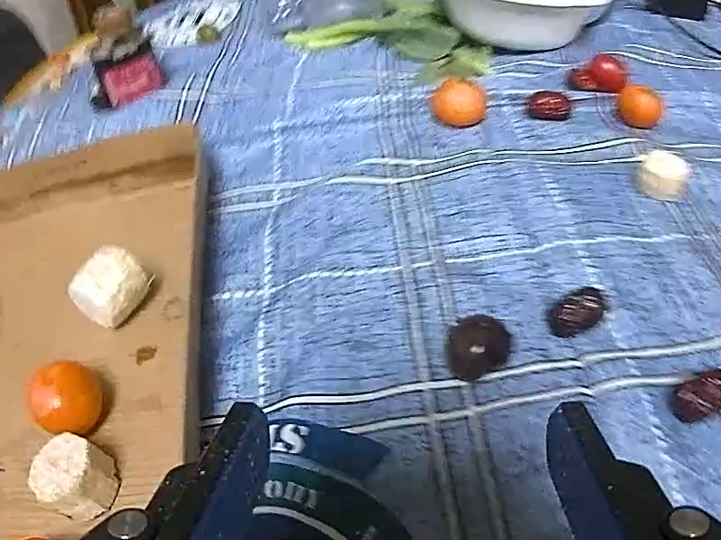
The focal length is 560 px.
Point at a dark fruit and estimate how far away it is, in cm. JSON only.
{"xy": [480, 345], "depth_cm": 21.3}
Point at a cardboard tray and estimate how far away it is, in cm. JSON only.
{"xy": [12, 234], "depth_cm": 29.9}
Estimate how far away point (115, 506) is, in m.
0.181
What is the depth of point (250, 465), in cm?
9.4
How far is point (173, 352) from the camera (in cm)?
23.6
